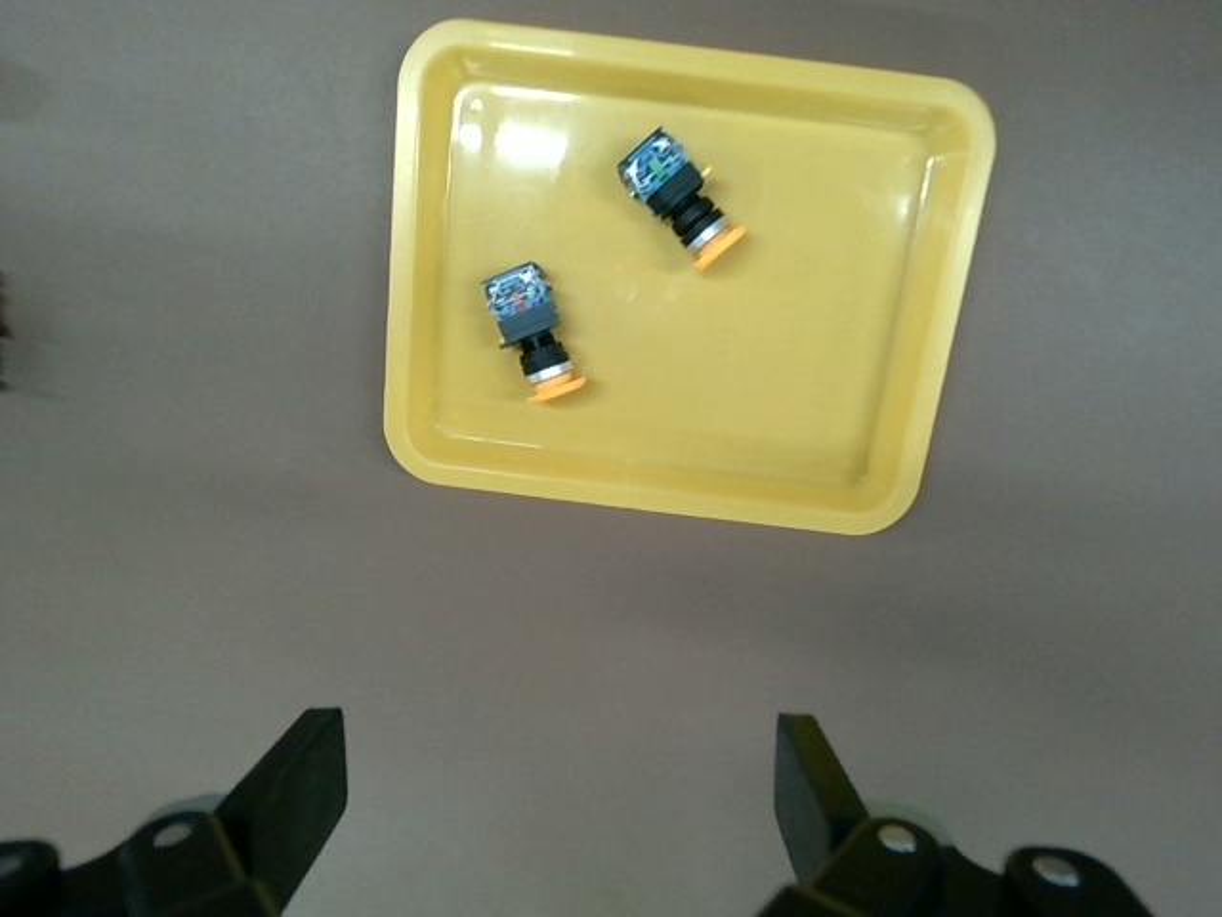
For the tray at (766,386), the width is 13.0 in.
